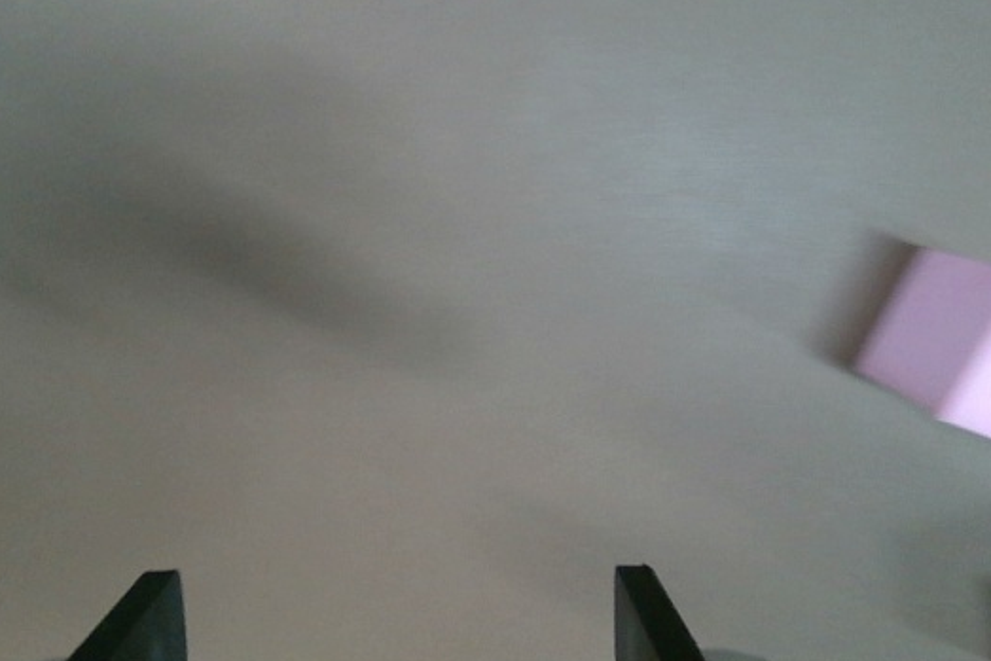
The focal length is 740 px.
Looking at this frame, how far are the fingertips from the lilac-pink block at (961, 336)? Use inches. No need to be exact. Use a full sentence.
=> From the fingertips, the distance to the lilac-pink block at (961, 336) comes to 10 in.
